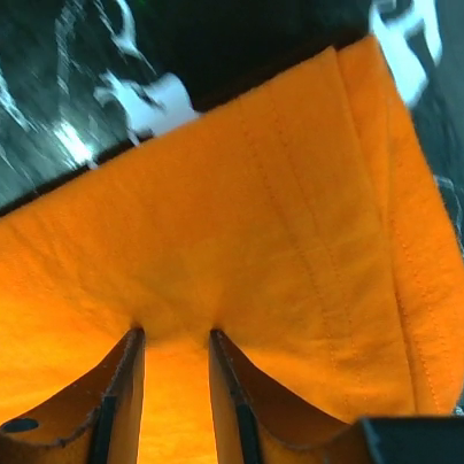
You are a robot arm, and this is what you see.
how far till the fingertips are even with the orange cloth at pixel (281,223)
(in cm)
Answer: approx. 0.9 cm
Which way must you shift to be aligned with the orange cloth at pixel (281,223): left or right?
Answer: right
